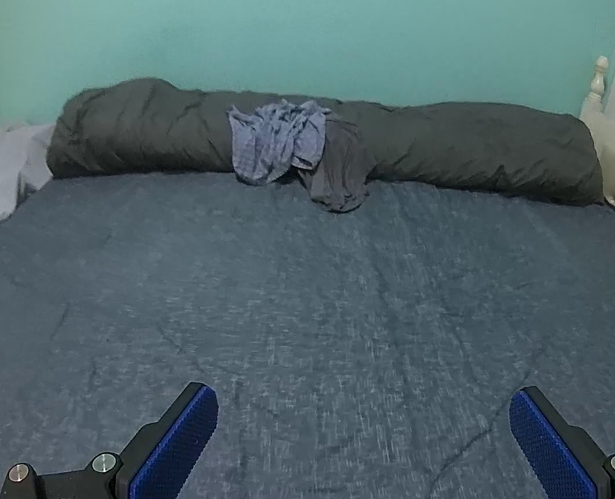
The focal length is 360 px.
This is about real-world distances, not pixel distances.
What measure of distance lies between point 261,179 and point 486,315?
616 mm

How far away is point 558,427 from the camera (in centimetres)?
7.0

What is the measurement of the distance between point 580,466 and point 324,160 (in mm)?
884

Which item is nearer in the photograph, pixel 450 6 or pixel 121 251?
pixel 121 251

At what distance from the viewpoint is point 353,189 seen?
0.900 meters

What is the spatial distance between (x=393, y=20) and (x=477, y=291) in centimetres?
92.1

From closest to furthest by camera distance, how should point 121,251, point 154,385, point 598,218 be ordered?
point 154,385, point 121,251, point 598,218

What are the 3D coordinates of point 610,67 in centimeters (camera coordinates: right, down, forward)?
(116.4, -78.8, 91.6)

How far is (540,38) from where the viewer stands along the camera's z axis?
0.941m

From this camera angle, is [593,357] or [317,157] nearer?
[593,357]

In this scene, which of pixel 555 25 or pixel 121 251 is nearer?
pixel 121 251

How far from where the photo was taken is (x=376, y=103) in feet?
3.370

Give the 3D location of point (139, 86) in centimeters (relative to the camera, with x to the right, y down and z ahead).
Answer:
(-53.4, -50.4, 94.1)

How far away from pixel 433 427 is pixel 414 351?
0.415 feet

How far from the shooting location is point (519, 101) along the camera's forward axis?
3.583 ft

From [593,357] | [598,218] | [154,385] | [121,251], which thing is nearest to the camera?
[154,385]

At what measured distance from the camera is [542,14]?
0.889 meters

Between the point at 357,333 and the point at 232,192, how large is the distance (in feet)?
1.666

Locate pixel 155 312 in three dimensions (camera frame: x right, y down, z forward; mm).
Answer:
(-243, 93, 526)

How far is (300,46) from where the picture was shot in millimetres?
1048

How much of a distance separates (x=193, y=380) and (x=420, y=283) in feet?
1.378

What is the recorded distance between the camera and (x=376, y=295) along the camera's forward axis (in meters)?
0.590

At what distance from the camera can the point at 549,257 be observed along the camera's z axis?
71.7cm
